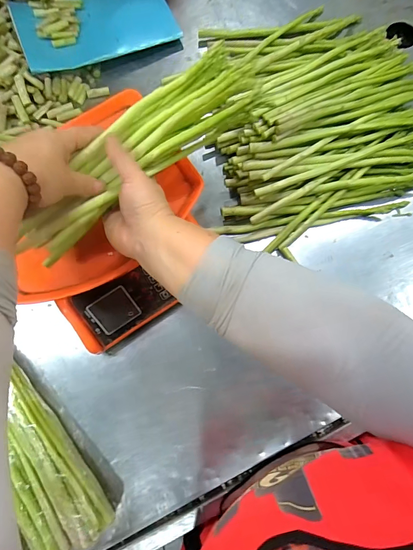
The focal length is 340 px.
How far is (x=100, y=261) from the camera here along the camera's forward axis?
0.429m

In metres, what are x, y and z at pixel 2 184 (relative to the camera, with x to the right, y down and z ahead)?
(-0.153, -0.068, 0.254)

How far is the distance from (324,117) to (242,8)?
33.4 centimetres

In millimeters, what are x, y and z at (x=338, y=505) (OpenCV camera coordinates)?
(78, 137, 200)

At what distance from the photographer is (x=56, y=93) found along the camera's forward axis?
1.982ft

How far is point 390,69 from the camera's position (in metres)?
0.568

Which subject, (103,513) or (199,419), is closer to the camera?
(103,513)

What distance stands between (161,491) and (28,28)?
817 millimetres

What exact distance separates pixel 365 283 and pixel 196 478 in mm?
392

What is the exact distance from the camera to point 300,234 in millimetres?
543

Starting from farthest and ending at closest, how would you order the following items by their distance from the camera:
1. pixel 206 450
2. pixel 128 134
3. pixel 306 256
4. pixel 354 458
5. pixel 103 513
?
1. pixel 306 256
2. pixel 206 450
3. pixel 103 513
4. pixel 128 134
5. pixel 354 458

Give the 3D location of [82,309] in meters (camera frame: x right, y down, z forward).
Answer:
(-0.172, 0.049, 0.469)

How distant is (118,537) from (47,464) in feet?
0.469

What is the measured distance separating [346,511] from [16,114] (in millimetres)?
713

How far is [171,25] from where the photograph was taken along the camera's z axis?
62.6 centimetres

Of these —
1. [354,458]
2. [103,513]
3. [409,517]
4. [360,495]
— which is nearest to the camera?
[409,517]

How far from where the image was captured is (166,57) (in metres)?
0.653

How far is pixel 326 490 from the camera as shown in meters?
0.213

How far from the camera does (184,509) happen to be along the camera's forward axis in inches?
18.51

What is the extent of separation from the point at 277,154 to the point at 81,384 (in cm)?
46.8

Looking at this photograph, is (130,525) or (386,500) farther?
(130,525)

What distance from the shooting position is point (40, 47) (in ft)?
1.978
